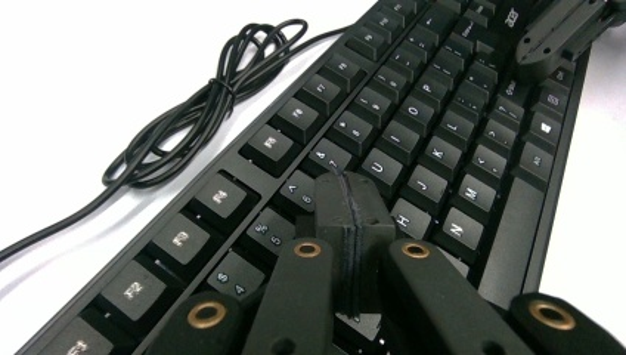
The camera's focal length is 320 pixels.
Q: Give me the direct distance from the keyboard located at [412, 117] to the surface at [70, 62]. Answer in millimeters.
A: 173 millimeters
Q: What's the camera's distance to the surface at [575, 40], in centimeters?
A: 15.5 centimeters
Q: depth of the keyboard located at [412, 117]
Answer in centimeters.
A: 14.6 centimeters
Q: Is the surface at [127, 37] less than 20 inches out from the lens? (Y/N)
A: Y
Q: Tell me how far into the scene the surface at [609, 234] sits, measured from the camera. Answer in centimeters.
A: 15.3 centimeters
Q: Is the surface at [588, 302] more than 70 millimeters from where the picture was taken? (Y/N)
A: Y
